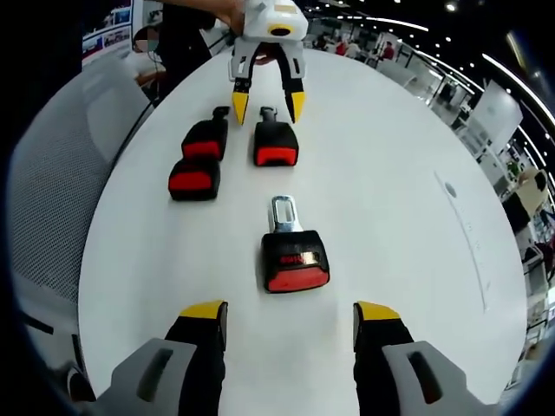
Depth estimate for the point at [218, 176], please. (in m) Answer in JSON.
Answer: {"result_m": 0.18}
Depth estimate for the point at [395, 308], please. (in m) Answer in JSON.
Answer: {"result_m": 0.14}
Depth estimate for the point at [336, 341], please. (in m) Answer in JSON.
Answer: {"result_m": 0.12}
